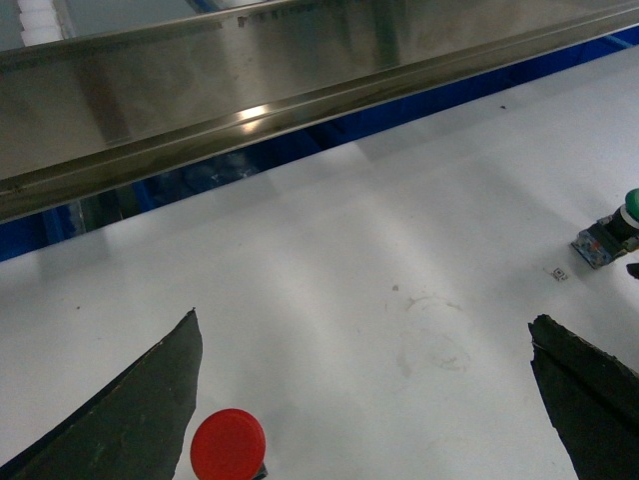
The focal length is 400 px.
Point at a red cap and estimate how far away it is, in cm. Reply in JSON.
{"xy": [230, 442], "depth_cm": 20.4}
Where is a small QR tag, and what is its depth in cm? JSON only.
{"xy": [560, 275], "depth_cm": 36.7}
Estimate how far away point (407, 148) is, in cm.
44.5
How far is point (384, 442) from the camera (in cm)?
27.9
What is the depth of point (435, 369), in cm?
31.0
